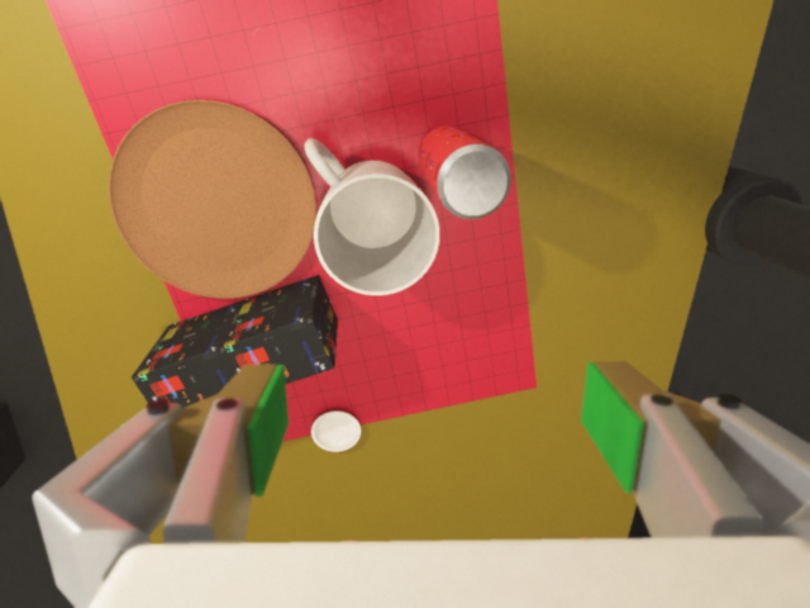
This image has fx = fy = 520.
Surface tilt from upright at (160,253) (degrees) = 69
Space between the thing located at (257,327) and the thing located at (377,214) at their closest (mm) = 39
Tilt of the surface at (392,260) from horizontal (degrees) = 86
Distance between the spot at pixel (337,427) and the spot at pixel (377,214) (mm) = 253
